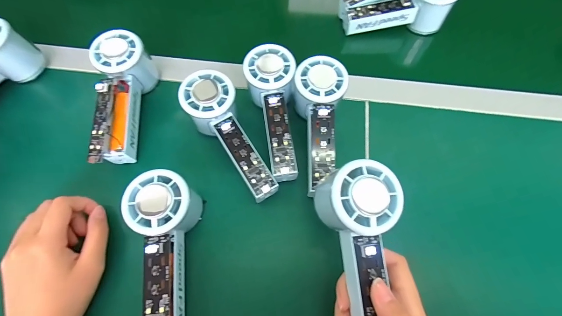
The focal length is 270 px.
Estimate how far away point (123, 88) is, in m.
0.288
